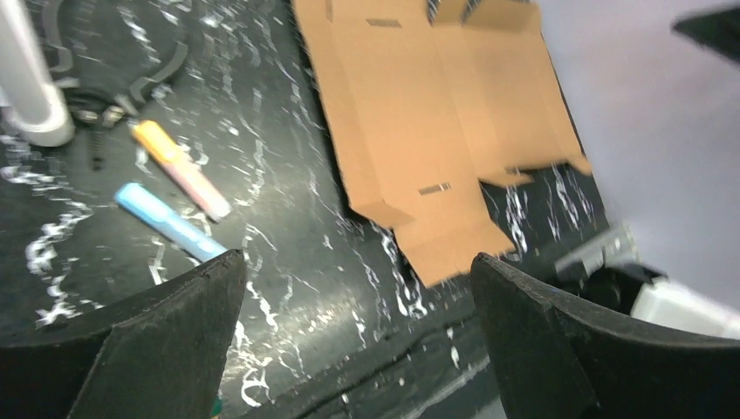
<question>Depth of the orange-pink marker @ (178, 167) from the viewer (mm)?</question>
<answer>Approximately 369 mm.</answer>
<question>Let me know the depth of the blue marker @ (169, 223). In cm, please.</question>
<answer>Roughly 35.6 cm from the viewpoint.</answer>
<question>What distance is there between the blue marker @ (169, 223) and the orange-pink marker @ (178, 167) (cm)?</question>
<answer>Best guess: 5.6 cm.</answer>
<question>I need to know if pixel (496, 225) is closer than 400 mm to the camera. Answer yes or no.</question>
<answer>no</answer>
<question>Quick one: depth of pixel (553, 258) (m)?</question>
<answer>Approximately 0.648 m.</answer>
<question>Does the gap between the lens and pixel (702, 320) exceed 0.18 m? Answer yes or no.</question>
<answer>yes</answer>
